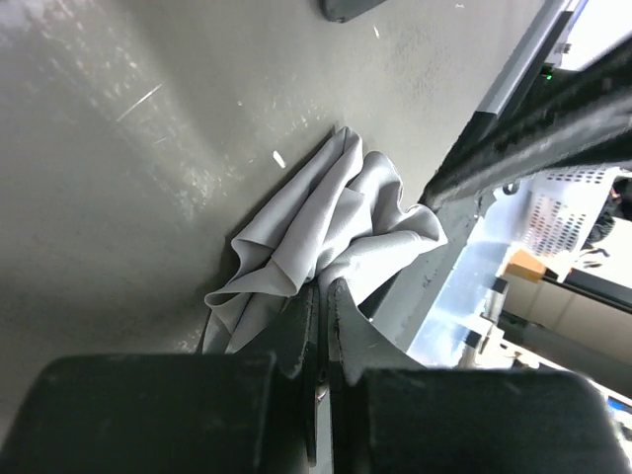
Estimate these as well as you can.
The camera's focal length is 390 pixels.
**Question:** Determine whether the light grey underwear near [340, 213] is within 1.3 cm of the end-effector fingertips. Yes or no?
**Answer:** No

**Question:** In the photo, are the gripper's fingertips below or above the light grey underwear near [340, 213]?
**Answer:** Below

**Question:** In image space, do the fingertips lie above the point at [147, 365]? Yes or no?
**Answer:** Yes

